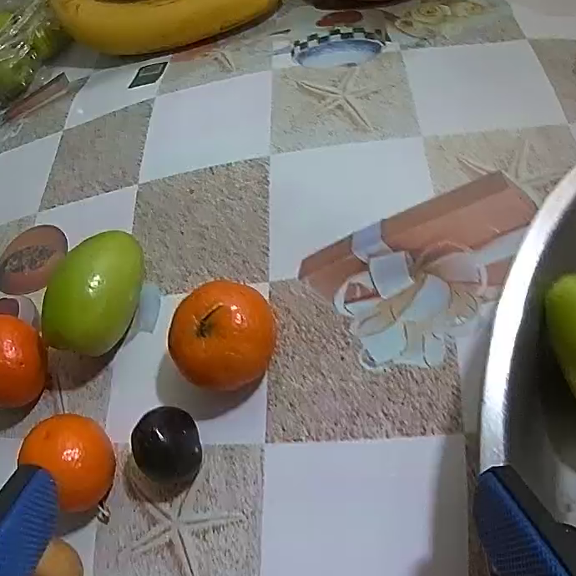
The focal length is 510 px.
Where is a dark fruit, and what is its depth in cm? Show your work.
Position in the image: (169, 453)
Opposite edges: (158, 408), (173, 481)
Size in pixels = sqrt((173 - 158)**2 + (481 - 408)**2) = 75 px
Actual size ~ 2.5 cm
Distance from the camera = focal length * actual size / size in pixels = 510 * 2.5 / 75 = 17.0 cm
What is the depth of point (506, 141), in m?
0.186
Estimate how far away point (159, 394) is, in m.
0.194
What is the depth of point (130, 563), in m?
0.170
